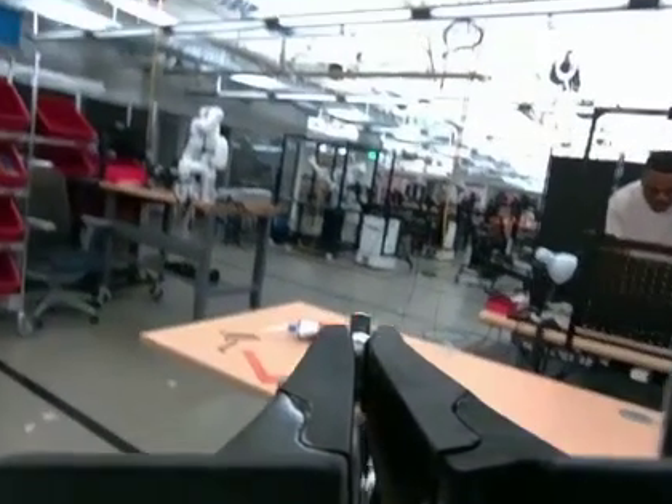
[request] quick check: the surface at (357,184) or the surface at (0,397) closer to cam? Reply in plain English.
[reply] The surface at (0,397), I think.
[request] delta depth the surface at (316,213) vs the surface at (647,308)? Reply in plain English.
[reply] That's about 3.53 m.
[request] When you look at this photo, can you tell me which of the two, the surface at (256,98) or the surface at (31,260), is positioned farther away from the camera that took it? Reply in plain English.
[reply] The surface at (256,98) is farther.
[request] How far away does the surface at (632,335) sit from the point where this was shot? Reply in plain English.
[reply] Looks like 1.98 m.
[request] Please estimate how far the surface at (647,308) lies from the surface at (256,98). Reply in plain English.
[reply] My estimate is 4.22 m.
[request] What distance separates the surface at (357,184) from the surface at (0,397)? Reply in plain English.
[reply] About 3.83 m, straight-line.
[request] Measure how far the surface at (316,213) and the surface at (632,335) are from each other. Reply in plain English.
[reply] The distance is about 3.82 m.
